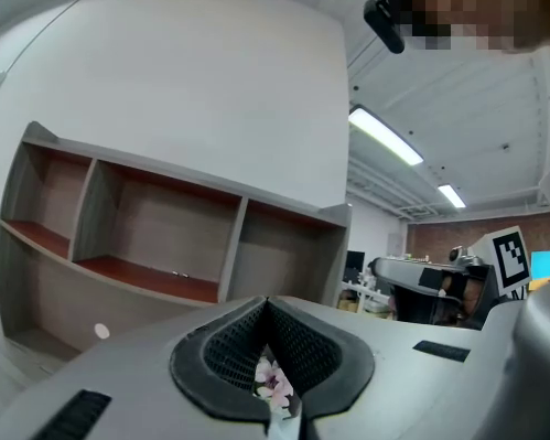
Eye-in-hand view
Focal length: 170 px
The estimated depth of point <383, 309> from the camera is 7.0 feet.
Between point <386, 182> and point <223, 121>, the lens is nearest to point <223, 121>.
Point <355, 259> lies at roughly 9.4 feet from the camera.
